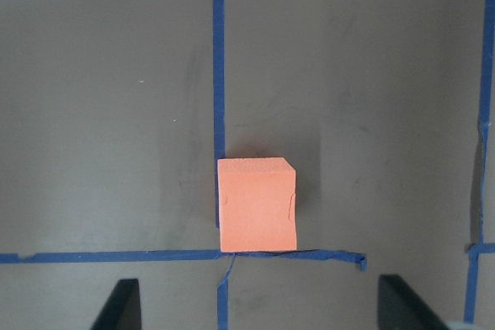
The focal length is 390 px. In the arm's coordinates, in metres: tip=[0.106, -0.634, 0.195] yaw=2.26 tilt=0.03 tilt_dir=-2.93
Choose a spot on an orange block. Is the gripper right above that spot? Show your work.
Orange block: pixel (256, 186)
Going straight down, the gripper lands at: (241, 207)
Gap right in the picture ~ 0.011 m
Gap up in the picture ~ 0.015 m
Picture right, in the arm's axes = (cos(yaw), sin(yaw)) = (cos(2.26), sin(2.26)) = (-0.636, 0.772)
Picture up, in the arm's axes = (-sin(yaw), cos(yaw)) = (-0.772, -0.636)
Move = gap right * picture right + gap up * picture up = 0.011 * (-0.636, 0.772) + 0.015 * (-0.772, -0.636) = (-0.019, -0.001) m
Target = tip + move = (0.106, -0.634) + (-0.019, -0.001) = (0.087, -0.635) m
Length of the move = sqrt((-0.019)**2 + (-0.001)**2) = 0.019 m
Lined up (within 0.02 m)? 0.019 < 0.02, so yes
